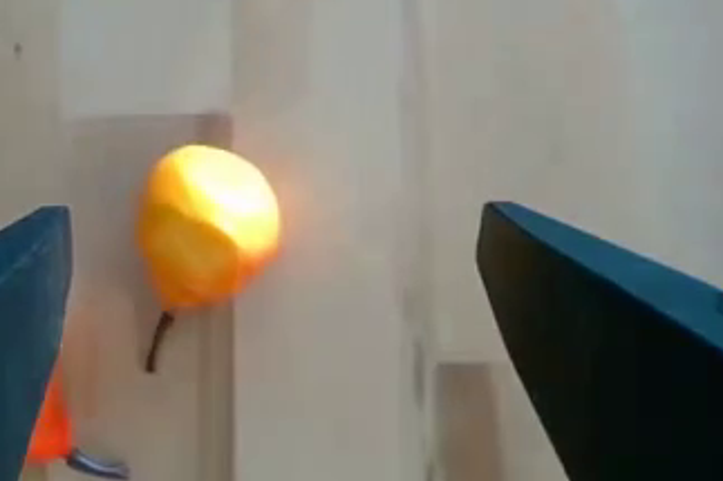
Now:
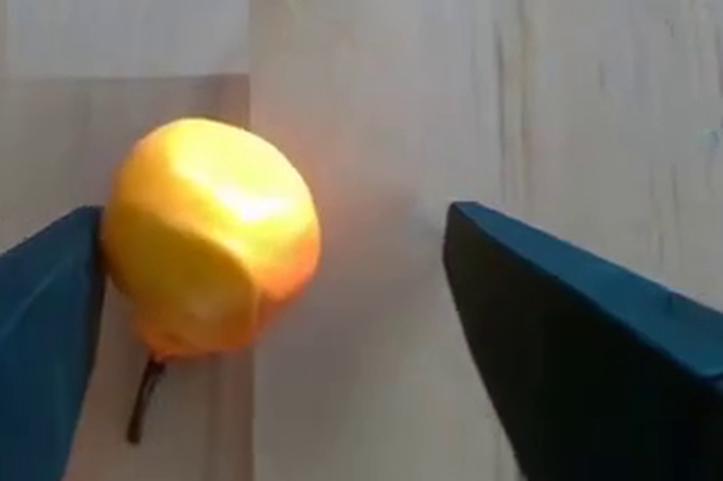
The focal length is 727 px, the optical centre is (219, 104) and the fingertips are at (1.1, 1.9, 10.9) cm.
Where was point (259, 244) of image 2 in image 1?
[241, 228]
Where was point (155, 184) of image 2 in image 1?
[172, 189]
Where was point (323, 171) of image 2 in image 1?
[284, 178]
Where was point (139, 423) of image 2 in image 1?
[155, 358]
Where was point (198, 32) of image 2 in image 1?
[195, 84]
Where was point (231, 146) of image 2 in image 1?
[222, 163]
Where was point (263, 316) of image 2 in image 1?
[243, 278]
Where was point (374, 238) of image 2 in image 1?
[320, 223]
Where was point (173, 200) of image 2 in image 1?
[183, 199]
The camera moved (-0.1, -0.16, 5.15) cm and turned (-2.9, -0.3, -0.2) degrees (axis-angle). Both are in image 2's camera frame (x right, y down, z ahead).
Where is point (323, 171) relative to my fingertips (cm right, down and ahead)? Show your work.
Same point in image 1: (284, 178)
Lens distortion: small
Without the rotation = (284, 178) rotated by (2.9, 0.3, 0.2) degrees = (287, 141)
Shift in x = 287 − 323 = -36 px
Pixels from centre = 287 − 219 = 68 px
Depth = (focal length × move right − pixels from centre × move ahead) ÷ shift = (727 × (-0.1) − 68 × 5.15) ÷ (-36) = (-72.7 − 350.2) ÷ (-36) = -422.9 ÷ (-36) = 11.7 cm
Right of the camera = (x − centre x) × depth ÷ focal length = (323 − 219) × 11.7 ÷ 727 = 1.7 cm
Down from the camera = (y − centre y) × depth ÷ focal length = (171 − 104) × 11.7 ÷ 727 = 1.1 cm
Offset = (right, down, depth) − fingertips = (1.7, 1.1, 11.7) − (1.1, 1.9, 10.9) = (0.6, -0.8, 0.8) cm
Would closing now pinch that exact spot? maybe
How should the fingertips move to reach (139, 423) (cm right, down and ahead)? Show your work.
Same point in image 1: (155, 358)
Lens distortion: small
Without the rotation = (155, 358) rotated by (2.9, 0.3, 0.2) degrees = (159, 317)
Shift in y = 317 − 423 = -106 px
Pixels from centre = 317 − 104 = 213 px
Depth = (focal length × move down − pixels from centre × move ahead) ÷ shift = (727 × (-0.16) − 213 × 5.15) ÷ (-106) = (-116.32 − 1096.95) ÷ (-106) = -1213.27 ÷ (-106) = 11.4 cm
Right of the camera = (x − centre x) × depth ÷ focal length = (139 − 219) × 11.4 ÷ 727 = -1.3 cm
Down from the camera = (y − centre y) × depth ÷ focal length = (423 − 104) × 11.4 ÷ 727 = 5.0 cm
Offset = (right, down, depth) − fingertips = (-1.3, 5.0, 11.4) − (1.1, 1.9, 10.9) = (-2.4, 3.1, 0.5) cm
Would closing now pinch that exact spot? no
